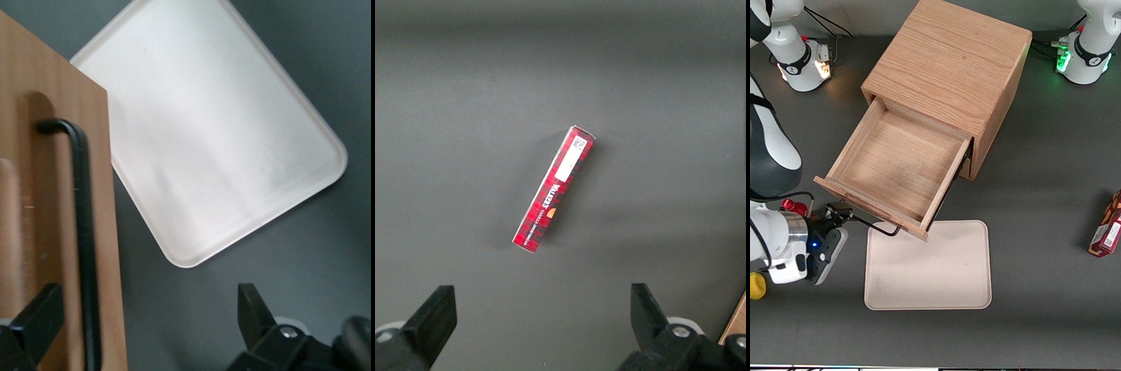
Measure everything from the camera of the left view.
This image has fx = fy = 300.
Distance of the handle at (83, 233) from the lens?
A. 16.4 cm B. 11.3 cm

A. 16.4 cm

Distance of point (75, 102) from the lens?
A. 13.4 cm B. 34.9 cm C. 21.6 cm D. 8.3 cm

C. 21.6 cm

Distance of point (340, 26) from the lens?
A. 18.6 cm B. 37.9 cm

B. 37.9 cm

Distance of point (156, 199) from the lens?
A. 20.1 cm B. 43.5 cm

B. 43.5 cm

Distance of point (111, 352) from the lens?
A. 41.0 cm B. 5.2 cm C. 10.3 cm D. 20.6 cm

D. 20.6 cm

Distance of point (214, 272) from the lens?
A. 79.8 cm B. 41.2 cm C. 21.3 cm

B. 41.2 cm

